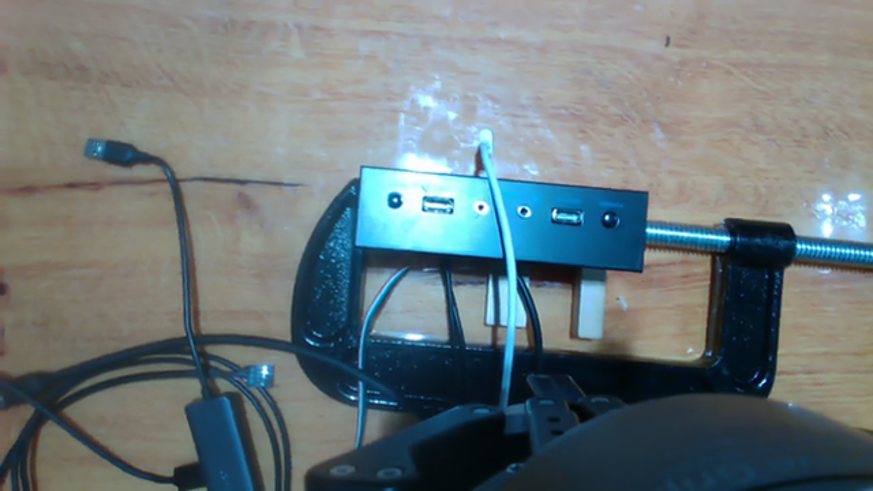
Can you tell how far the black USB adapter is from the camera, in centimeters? 36.7
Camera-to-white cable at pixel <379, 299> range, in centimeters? 36.9
